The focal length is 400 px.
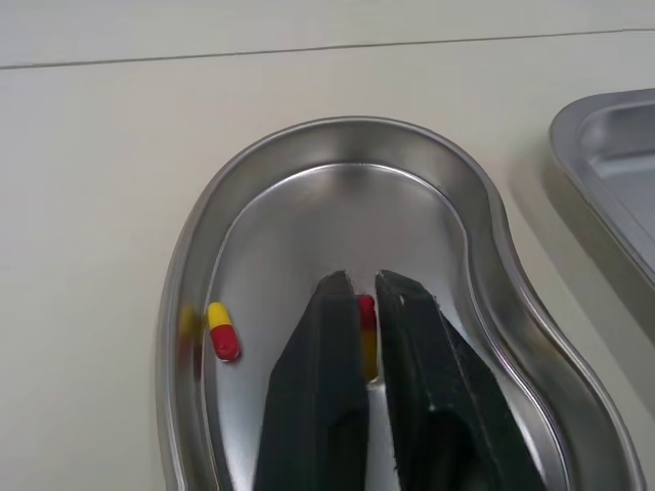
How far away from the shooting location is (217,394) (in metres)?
0.122

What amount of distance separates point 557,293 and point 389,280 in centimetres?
8.8

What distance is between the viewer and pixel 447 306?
0.472ft

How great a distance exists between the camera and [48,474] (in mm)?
109

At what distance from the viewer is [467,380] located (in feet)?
0.204

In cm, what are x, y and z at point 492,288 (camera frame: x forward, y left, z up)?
(13.9, -5.6, -1.5)

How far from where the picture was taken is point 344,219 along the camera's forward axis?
0.549 feet

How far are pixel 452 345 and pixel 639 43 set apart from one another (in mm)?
315

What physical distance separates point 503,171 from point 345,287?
0.134m

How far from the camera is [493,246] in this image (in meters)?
0.142

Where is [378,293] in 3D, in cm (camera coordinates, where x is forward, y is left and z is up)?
(9.3, -1.1, -1.1)

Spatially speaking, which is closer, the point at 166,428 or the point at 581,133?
the point at 166,428

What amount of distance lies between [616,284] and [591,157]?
73mm

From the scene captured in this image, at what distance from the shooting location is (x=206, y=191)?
0.484 ft

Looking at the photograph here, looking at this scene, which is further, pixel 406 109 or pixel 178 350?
pixel 406 109

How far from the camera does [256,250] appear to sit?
0.156m

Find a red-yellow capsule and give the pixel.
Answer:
(364,313)

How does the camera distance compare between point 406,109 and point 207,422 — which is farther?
point 406,109
